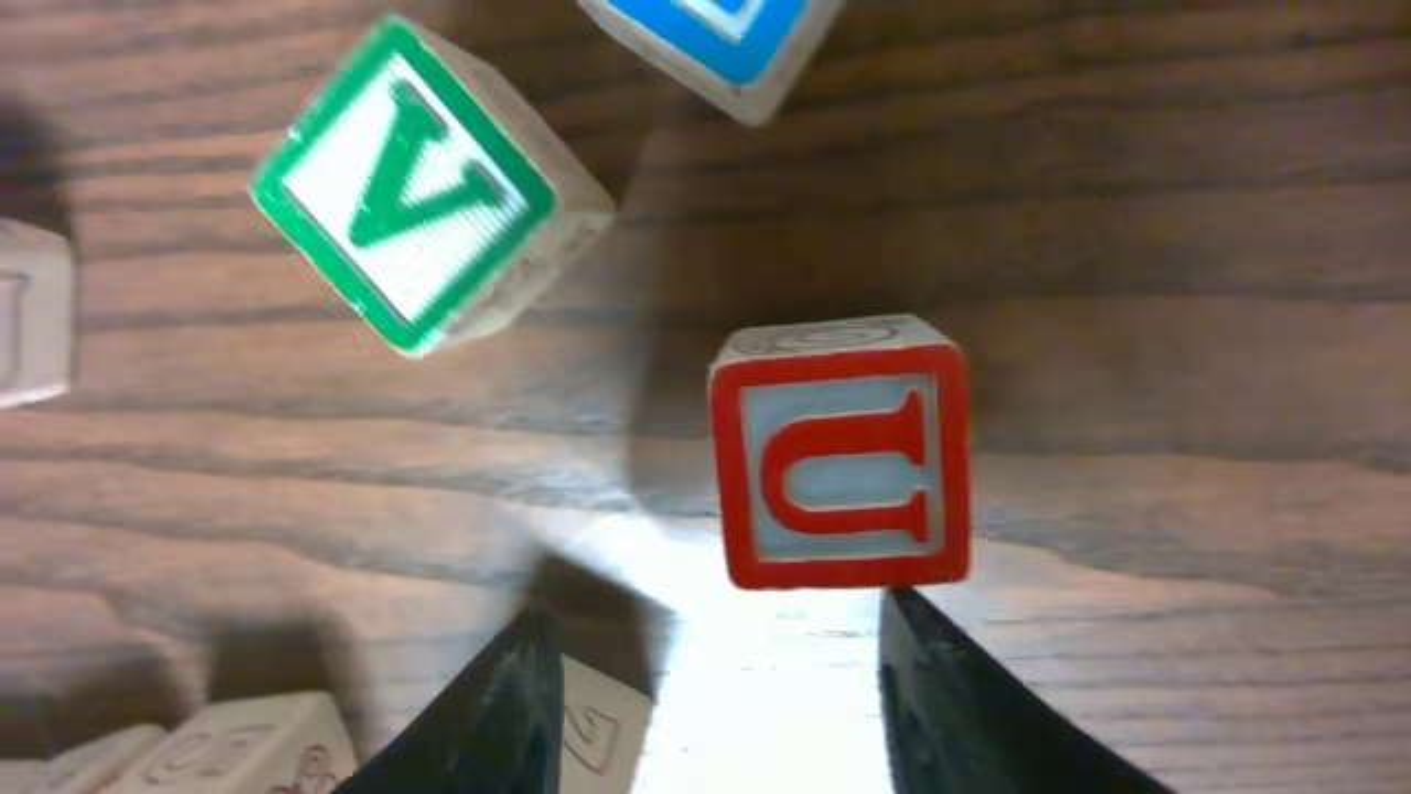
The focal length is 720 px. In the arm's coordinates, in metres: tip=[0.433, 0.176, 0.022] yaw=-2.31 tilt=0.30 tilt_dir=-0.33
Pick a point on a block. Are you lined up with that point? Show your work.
Block: pixel (834, 393)
Going straight down, the gripper lands at: (718, 570)
Gap right in the image ≈ 0.017 m
Gap up in the image ≈ 0.037 m
Image right, in the arm's axes = (cos(yaw), sin(yaw)) = (cos(-2.31), sin(-2.31)) = (-0.674, -0.739)
Image up, in the arm's axes = (-sin(yaw), cos(yaw)) = (0.739, -0.674)
Move = gap right × image right + gap up × image up = 0.017 × (-0.674, -0.739) + 0.037 × (0.739, -0.674) = (0.016, -0.038) m
Goal = tip + move = (0.433, 0.176) + (0.016, -0.038) = (0.449, 0.138) m
Length of the move = √(0.016² + (-0.038)²) = 0.041 m
Lined up (within 0.02 m)? 0.041 ≥ 0.02, so no
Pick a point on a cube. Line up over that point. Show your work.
Cube: pixel (40, 267)
Going straight down, the gripper lands at: (718, 570)
Gap right in the image ≈ -0.114 m
Gap up in the image ≈ 0.051 m
Image right, in the arm's axes = (cos(yaw), sin(yaw)) = (cos(-2.31), sin(-2.31)) = (-0.674, -0.739)
Image up, in the arm's axes = (-sin(yaw), cos(yaw)) = (0.739, -0.674)
Move = gap right × image right + gap up × image up = -0.114 × (-0.674, -0.739) + 0.051 × (0.739, -0.674) = (0.115, 0.050) m
Goal = tip + move = (0.433, 0.176) + (0.115, 0.050) = (0.548, 0.226) m
Length of the move = √(0.115² + 0.050²) = 0.125 m
Lined up to begin with (within 0.02 m)? 0.125 ≥ 0.02, so no
